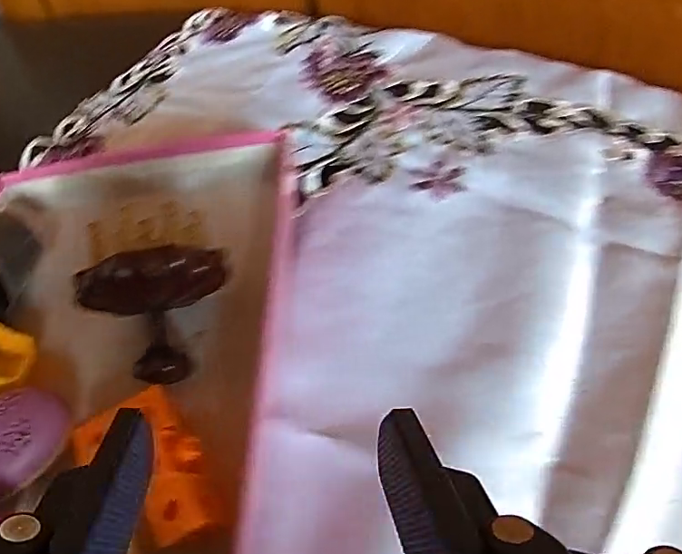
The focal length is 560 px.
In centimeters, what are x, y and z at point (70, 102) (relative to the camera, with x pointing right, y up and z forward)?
(-22.2, 14.7, 40.8)

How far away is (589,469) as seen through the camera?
0.612ft

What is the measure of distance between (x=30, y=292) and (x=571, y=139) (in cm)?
31.5

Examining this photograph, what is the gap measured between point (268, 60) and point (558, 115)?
206 mm

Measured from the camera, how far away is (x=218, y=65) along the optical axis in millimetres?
390

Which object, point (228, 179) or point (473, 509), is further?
point (228, 179)

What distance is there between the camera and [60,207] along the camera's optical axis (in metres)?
0.307

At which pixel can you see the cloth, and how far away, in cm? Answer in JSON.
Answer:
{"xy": [549, 274], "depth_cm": 24.3}

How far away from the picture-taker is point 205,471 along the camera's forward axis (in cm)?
18.1

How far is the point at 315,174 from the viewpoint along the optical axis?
0.304 meters

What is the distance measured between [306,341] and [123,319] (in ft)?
0.291

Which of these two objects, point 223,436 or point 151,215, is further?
point 151,215

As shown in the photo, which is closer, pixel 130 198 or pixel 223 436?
pixel 223 436

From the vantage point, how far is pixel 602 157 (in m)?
0.285

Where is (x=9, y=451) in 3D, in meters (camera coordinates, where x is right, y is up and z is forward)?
(-0.126, -0.069, 0.180)

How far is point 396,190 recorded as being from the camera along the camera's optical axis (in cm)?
28.2

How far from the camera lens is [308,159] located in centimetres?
31.4

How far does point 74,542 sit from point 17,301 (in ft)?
0.782
